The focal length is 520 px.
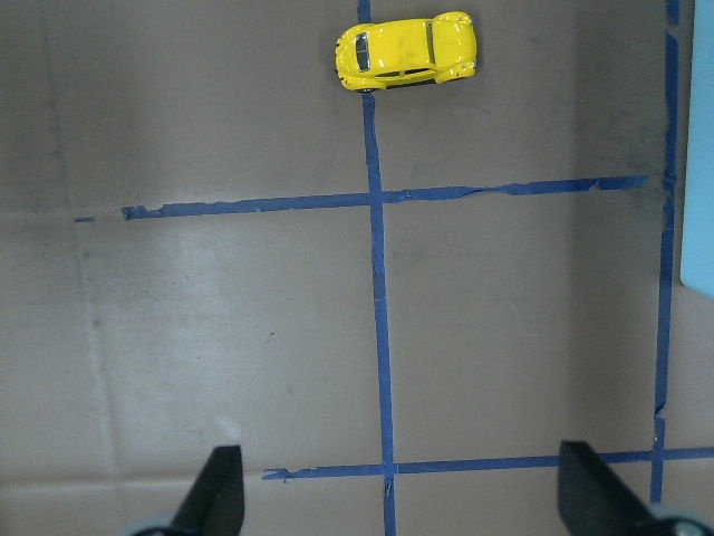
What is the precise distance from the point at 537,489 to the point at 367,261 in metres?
0.26

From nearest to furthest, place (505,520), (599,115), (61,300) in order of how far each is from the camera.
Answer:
(599,115) → (61,300) → (505,520)

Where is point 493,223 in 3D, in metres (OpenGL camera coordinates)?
(0.107, 0.033, -0.425)

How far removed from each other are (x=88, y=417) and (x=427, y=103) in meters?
0.40

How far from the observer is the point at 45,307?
0.44 metres

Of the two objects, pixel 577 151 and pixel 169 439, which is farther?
pixel 169 439

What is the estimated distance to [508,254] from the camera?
1.409 ft

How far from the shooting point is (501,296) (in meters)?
0.44

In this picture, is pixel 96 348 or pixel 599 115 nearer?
pixel 599 115

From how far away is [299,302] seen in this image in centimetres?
43.9

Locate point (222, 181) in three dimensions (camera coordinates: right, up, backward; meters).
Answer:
(-0.115, 0.068, -0.422)

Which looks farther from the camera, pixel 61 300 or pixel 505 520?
pixel 505 520

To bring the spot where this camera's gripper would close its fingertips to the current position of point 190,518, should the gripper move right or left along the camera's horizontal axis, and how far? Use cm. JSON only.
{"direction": "left", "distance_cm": 4.8}

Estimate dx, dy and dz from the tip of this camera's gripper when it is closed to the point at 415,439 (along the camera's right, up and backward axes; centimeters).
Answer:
(3.5, -9.6, -30.0)

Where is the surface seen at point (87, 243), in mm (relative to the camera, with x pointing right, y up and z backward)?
(-232, 17, -432)

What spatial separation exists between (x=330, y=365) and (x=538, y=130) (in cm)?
26.0

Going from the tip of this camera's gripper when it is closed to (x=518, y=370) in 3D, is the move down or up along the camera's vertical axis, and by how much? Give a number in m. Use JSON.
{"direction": "down", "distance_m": 0.032}

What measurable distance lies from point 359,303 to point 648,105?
0.921 feet

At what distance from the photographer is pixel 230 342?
0.45 metres

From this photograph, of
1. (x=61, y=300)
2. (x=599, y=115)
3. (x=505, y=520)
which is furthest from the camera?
(x=505, y=520)

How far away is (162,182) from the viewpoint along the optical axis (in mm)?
422

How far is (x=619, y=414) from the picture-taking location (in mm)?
453

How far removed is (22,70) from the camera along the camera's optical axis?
40.8 centimetres

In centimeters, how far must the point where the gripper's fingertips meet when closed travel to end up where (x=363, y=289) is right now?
27.9

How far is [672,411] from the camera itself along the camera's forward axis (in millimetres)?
452

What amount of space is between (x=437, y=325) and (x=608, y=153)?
196 millimetres

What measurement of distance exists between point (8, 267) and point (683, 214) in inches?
22.29
